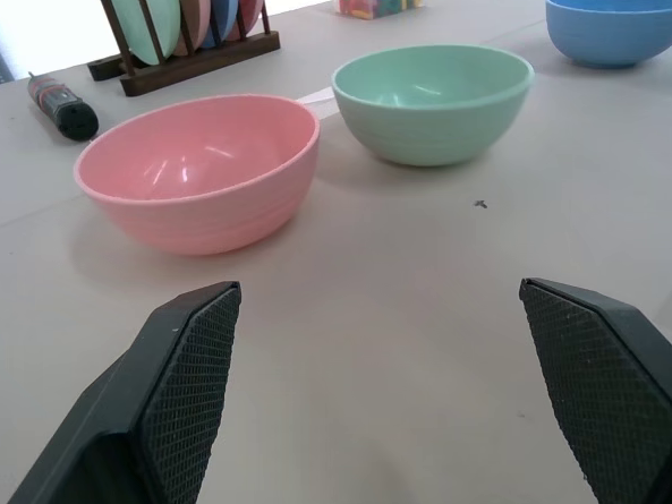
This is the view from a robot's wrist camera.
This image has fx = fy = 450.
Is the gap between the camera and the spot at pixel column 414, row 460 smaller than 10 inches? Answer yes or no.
Yes.
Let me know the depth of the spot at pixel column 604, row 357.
That's 2.8 inches.
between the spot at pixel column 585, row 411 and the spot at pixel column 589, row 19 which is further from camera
The spot at pixel column 589, row 19 is farther.
